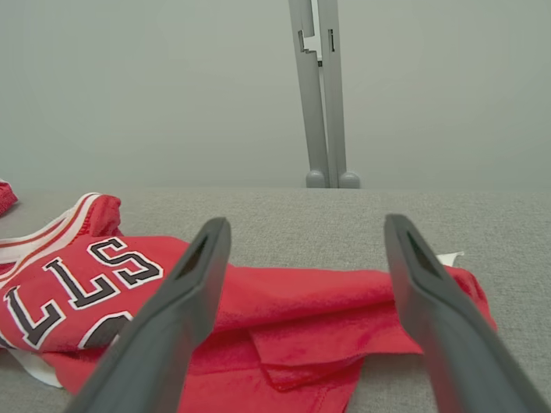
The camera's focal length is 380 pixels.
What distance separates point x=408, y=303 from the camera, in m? Its depth is about 0.09m.
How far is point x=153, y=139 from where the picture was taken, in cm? 85cm or so.
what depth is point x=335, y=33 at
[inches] I'd say 25in.
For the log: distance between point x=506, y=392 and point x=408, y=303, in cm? 3cm
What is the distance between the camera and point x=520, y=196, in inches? It's 15in away.
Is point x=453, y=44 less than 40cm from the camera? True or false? false
